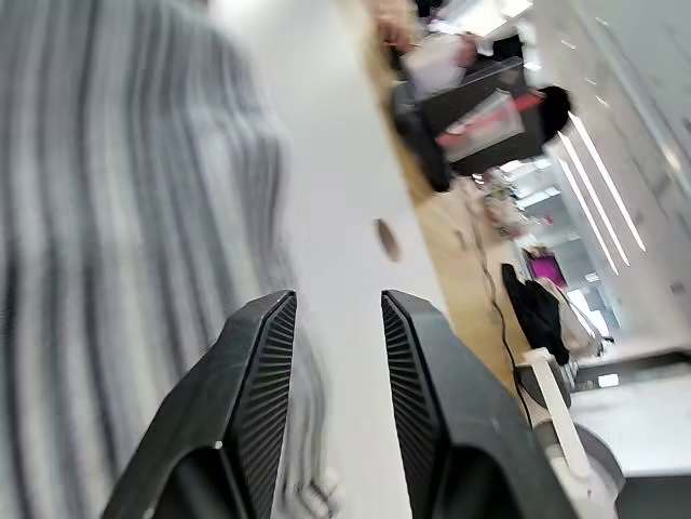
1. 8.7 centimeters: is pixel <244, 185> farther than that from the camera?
yes
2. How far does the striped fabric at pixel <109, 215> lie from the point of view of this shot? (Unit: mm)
112 millimeters
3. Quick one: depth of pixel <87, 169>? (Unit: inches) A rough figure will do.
4 inches
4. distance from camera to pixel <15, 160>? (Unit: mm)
96 millimeters
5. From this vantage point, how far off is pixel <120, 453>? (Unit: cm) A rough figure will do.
9 centimeters
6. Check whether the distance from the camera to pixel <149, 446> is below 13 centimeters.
yes
